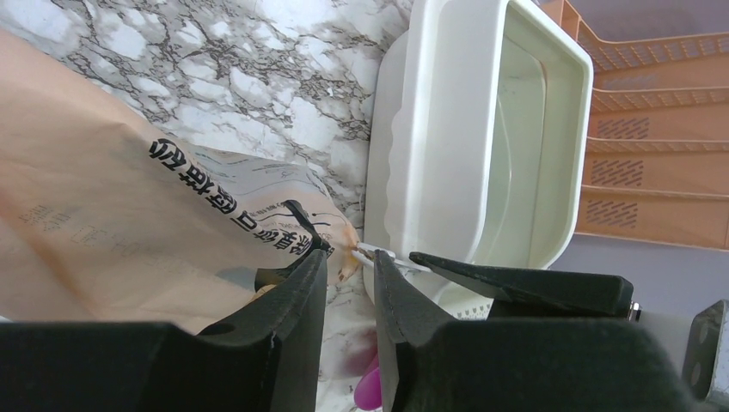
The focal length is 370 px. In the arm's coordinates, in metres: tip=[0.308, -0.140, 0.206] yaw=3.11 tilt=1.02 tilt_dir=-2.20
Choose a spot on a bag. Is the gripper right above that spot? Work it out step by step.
Bag: pixel (153, 212)
Going straight down, the gripper lands at: (297, 244)
Error right in the image ≈ -0.064 m
Error up in the image ≈ 0.020 m
Image right, in the arm's axes = (cos(yaw), sin(yaw)) = (cos(3.11), sin(3.11)) = (-1.000, 0.032)
Image up, in the arm's axes = (-sin(yaw), cos(yaw)) = (-0.032, -1.000)
Move = error right × image right + error up × image up = -0.064 × (-1.000, 0.032) + 0.020 × (-0.032, -1.000) = (0.063, -0.022) m
Target = tip + move = (0.308, -0.140) + (0.063, -0.022) = (0.371, -0.162) m
Distance to move = √(0.063² + (-0.022)²) = 0.067 m
Lined up (within 0.02 m)? 0.067 ≥ 0.02, so no
